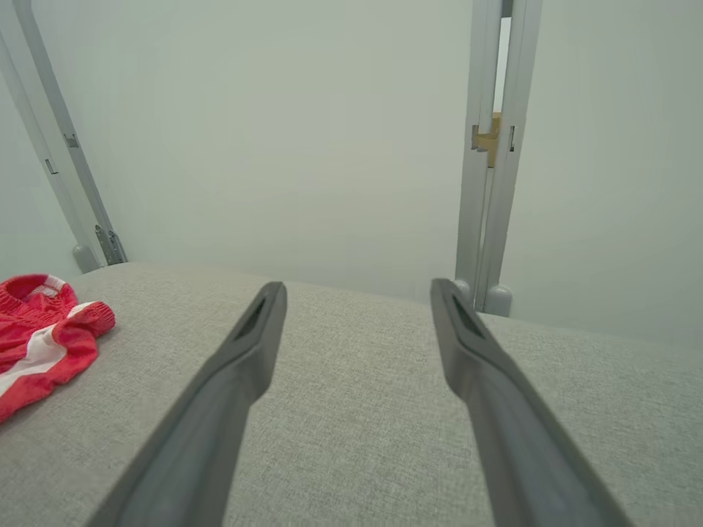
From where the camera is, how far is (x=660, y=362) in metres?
0.287

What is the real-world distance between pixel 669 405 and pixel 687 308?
1.256 feet

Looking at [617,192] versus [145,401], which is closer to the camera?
[145,401]

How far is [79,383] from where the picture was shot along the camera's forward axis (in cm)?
29.2

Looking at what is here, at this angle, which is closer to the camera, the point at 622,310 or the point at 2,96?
the point at 622,310

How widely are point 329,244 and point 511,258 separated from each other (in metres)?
0.334

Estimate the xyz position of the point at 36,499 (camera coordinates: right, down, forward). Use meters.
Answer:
(-0.192, 0.144, 0.207)

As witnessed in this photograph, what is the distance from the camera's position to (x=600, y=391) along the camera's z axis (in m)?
0.258

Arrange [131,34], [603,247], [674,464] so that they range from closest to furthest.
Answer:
[674,464], [603,247], [131,34]

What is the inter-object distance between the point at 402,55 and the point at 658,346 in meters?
0.471

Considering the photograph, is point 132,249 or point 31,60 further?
point 132,249

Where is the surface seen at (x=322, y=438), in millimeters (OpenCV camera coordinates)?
(-18, 113, 233)

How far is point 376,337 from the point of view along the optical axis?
32.5 centimetres

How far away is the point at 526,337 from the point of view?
323mm

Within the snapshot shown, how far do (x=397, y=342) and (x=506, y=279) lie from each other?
1.226 feet

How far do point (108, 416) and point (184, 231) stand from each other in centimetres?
71.2

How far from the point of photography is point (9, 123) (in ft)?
2.424

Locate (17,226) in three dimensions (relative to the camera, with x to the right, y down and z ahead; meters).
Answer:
(-0.756, -0.084, 0.782)

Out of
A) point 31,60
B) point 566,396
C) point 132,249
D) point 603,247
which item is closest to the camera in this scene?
point 566,396

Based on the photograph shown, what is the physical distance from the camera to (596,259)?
1.770 ft

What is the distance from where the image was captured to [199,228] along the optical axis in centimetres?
86.9

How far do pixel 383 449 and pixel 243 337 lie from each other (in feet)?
0.572

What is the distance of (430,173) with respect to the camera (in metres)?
0.584
